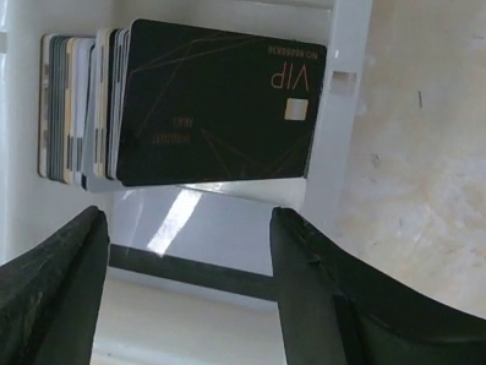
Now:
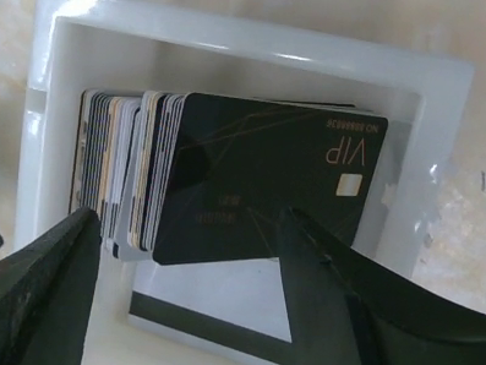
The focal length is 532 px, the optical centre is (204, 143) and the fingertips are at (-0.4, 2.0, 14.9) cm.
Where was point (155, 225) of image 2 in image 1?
[116, 151]
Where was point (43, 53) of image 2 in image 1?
out of view
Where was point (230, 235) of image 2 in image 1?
[187, 156]
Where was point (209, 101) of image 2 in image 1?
[154, 26]
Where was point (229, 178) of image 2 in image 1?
[180, 101]
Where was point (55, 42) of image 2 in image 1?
out of view
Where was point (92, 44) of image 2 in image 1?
out of view
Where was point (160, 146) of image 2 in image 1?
[116, 77]
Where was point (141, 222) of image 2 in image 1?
[105, 152]
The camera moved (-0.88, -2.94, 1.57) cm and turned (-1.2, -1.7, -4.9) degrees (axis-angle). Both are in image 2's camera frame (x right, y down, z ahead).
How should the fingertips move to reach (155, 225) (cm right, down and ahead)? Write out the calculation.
Same point in image 1: (116, 151)
Lens distortion: small
Corrected for the turn = (116, 151) rotated by (1.2, 1.7, 4.9) degrees = (132, 133)
Shift in y = 133 - 225 = -92 px
Pixels from centre = 133 - 143 = -10 px
Depth = (focal length * move down - pixels from centre * move ahead) / shift = (532 * (-2.94) - (-10) * 1.57) / (-92) = (-1564.08 - (-15.7)) / (-92) = -1548.38 / (-92) = 16.8 cm
Right of the camera = (x - centre x) * depth / focal length = (155 - 204) * 16.8 / 532 = -1.5 cm
Down from the camera = (y - centre y) * depth / focal length = (225 - 143) * 16.8 / 532 = 2.6 cm
Offset = (right, down, depth) - fingertips = (-1.5, 2.6, 16.8) - (-0.4, 2.0, 14.9) = (-1.1, 0.6, 1.9) cm
Between the fingers? maybe
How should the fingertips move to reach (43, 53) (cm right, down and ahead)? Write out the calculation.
Same point in image 1: out of view, so can't triangulate
Estimated depth ~ 15.6 cm
Right of the camera = (x - centre x) * depth / focal length = (43 - 204) * 15.6 / 532 = -4.7 cm
Down from the camera = (y - centre y) * depth / focal length = (53 - 143) * 15.6 / 532 = -2.6 cm
Offset = (right, down, depth) - fingertips = (-4.7, -2.6, 15.6) - (-0.4, 2.0, 14.9) = (-4.3, -4.6, 0.7) cm
Between the fingers? no
